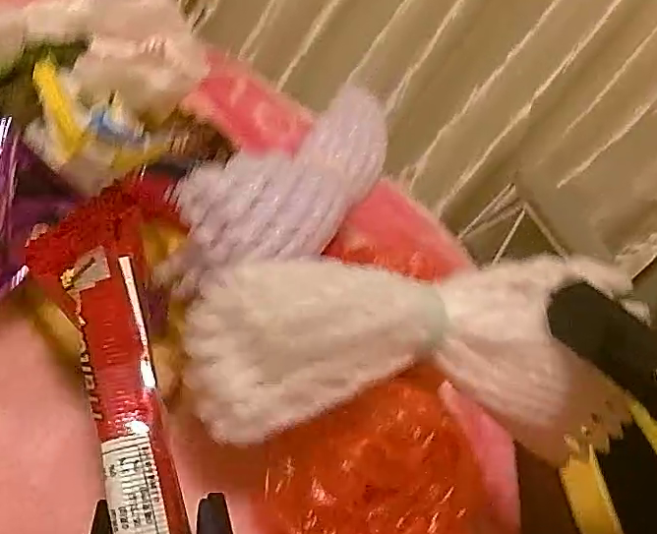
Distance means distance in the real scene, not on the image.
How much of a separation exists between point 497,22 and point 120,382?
1407mm

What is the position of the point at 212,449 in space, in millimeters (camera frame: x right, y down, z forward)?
(-32, 52, 166)

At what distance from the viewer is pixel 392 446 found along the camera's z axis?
157 mm

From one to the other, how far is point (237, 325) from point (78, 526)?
0.201 ft

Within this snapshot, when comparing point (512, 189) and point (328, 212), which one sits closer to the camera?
point (328, 212)

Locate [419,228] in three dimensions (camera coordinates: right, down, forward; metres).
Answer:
(0.061, -0.026, 0.399)

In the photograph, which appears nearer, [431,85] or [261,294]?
[261,294]

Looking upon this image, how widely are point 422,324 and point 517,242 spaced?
1190mm

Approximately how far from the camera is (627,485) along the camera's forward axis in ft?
1.511

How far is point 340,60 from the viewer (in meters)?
1.430

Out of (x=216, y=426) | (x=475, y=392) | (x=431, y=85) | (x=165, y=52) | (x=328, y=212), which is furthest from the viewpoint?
(x=431, y=85)

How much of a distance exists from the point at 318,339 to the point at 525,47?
1.376m

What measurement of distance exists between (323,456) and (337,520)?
0.056ft

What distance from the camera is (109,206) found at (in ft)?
0.391

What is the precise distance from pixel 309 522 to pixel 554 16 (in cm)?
140.0

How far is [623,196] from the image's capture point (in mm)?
1365

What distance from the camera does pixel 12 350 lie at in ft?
0.472

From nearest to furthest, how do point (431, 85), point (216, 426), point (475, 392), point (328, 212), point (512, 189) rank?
point (216, 426) < point (475, 392) < point (328, 212) < point (512, 189) < point (431, 85)

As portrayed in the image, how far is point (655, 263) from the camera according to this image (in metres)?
1.398

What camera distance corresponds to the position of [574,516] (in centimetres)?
27.7

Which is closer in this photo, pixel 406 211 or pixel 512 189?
pixel 406 211

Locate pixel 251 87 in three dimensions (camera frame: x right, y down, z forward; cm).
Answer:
(-4.6, -12.1, 39.2)

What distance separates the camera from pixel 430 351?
0.167 m
